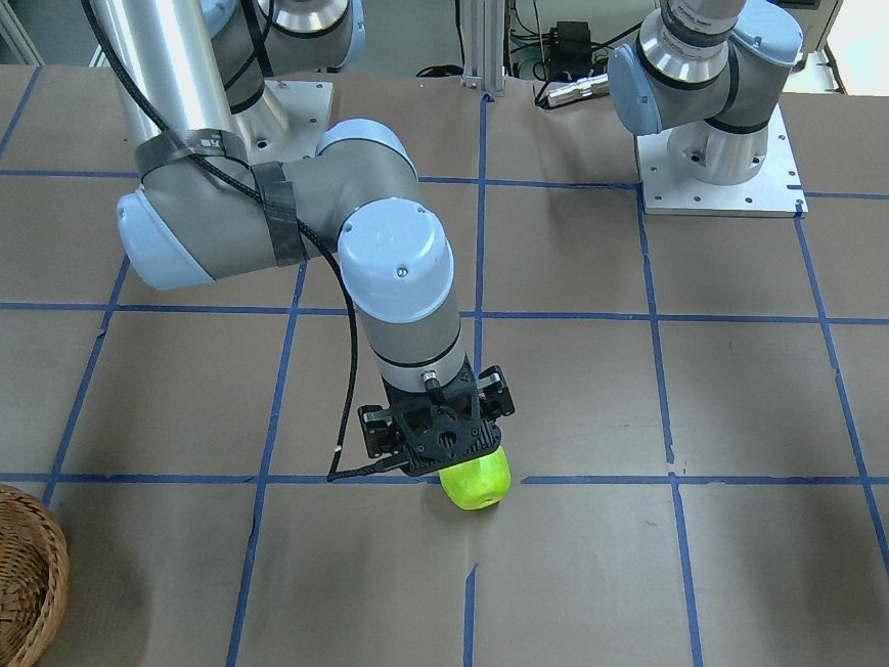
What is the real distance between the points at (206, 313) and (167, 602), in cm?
37.5
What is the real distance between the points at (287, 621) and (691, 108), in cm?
78.6
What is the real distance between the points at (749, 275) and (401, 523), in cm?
59.8
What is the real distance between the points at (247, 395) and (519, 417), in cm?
34.4
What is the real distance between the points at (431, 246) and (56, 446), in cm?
64.1
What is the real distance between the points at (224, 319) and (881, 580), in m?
0.873
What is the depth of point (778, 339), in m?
0.976
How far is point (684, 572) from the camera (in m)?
0.809
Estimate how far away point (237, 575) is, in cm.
78.4
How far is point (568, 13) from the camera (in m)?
2.357
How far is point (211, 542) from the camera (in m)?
0.800
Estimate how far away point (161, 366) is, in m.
0.907
